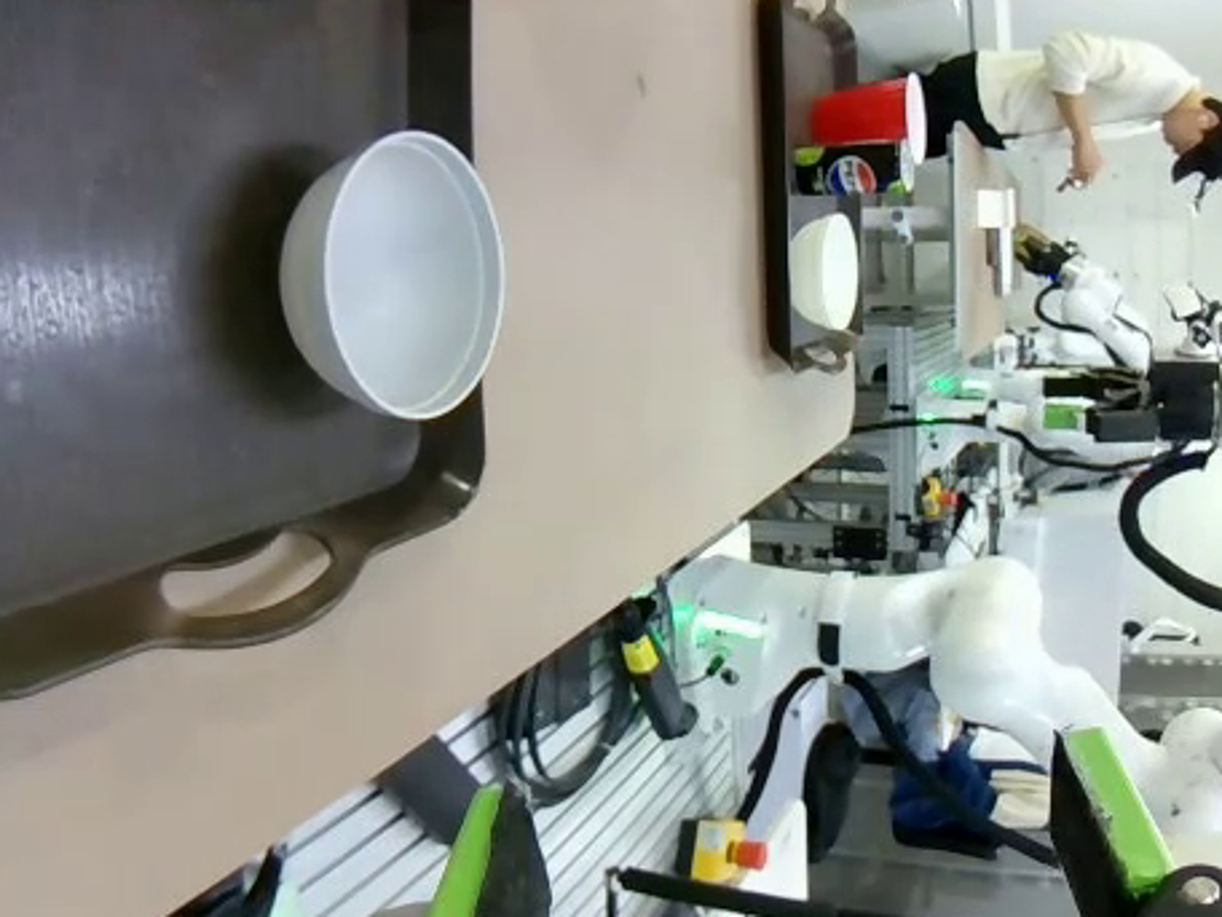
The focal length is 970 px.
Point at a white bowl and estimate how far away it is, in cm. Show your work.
Pixel: (392, 245)
Edges: (391, 135), (391, 414)
Apparent size = 414 - 135 = 279 px
True size ~ 11.0 cm
Distance = focal length * true size / apparent size = 970 * 11.0 / 279 = 38.2 cm
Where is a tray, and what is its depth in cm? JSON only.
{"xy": [113, 124], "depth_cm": 27.8}
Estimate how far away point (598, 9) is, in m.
0.593
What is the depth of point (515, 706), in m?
0.774
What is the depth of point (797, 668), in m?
1.098
